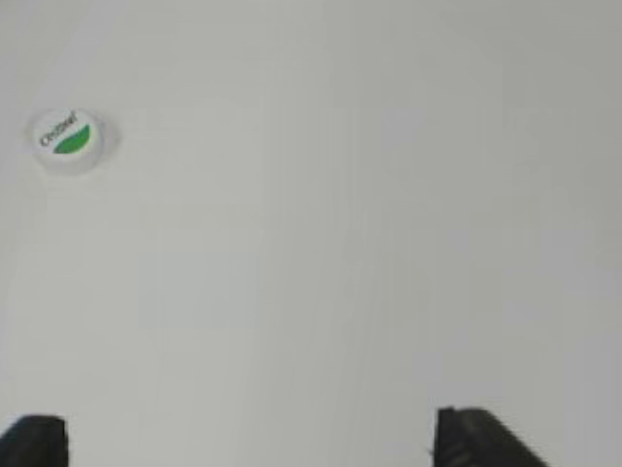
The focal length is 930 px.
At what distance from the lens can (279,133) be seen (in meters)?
0.456

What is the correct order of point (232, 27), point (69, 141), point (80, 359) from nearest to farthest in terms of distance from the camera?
point (80, 359), point (69, 141), point (232, 27)

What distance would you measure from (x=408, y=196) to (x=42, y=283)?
0.174 metres

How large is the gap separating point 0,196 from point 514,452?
36.2cm

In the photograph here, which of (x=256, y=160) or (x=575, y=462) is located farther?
(x=256, y=160)

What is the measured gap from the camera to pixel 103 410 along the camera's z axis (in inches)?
15.05

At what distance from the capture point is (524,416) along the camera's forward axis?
40.0 centimetres

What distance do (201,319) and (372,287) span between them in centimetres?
7.9

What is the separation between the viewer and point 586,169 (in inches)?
18.20

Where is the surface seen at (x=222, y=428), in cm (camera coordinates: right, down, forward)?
(-3.7, 8.1, 38.4)

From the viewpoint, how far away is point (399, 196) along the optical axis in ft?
1.462

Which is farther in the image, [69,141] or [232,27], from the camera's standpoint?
[232,27]

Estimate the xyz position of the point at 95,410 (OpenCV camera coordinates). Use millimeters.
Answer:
(-90, 74, 382)

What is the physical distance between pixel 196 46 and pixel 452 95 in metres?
0.131

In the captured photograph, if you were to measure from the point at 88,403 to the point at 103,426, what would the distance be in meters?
0.012

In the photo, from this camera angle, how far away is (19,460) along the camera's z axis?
9.9cm

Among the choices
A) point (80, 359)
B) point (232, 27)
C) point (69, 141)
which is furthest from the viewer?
point (232, 27)

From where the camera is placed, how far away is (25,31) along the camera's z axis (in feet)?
1.534

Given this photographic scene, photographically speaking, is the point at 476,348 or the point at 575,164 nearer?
the point at 476,348

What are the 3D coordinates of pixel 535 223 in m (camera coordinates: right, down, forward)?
(0.106, -0.005, 0.446)

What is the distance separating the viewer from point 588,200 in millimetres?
454

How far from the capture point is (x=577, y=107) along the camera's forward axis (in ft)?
1.574

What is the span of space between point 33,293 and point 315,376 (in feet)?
0.424
